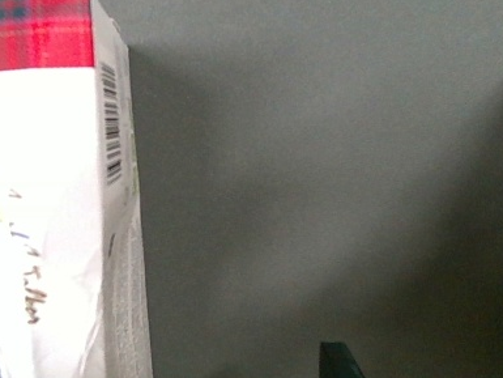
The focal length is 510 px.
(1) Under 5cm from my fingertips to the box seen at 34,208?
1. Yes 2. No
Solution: 2
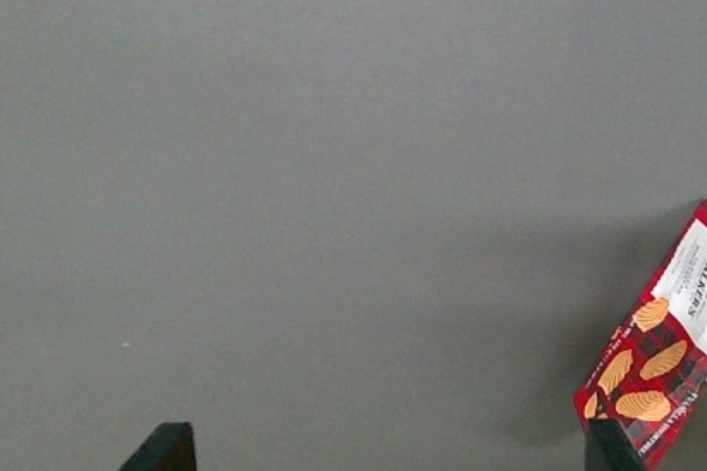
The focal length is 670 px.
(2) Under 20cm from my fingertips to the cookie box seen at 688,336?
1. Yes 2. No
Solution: 2
